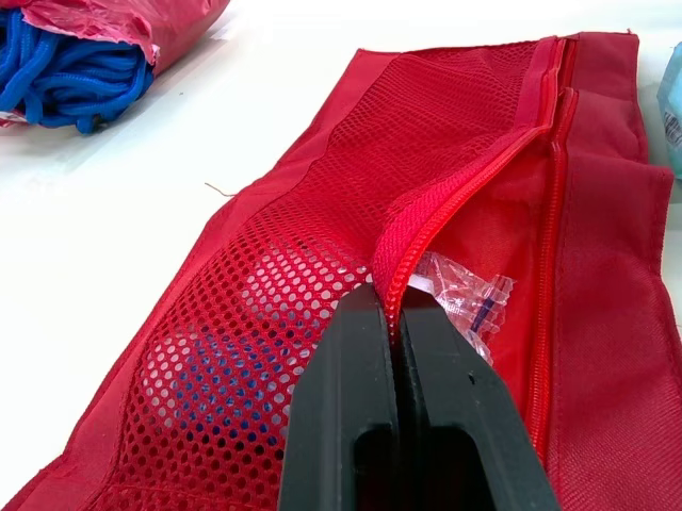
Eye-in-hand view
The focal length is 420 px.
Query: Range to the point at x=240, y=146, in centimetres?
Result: Around 24.9 cm.
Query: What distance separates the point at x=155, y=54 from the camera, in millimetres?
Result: Around 327 mm.
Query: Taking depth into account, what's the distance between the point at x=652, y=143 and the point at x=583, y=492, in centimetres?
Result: Around 14.4 cm.
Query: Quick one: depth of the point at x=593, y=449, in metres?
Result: Around 0.096 m.
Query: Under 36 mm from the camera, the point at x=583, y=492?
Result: No.
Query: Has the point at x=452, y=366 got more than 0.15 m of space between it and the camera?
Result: No.
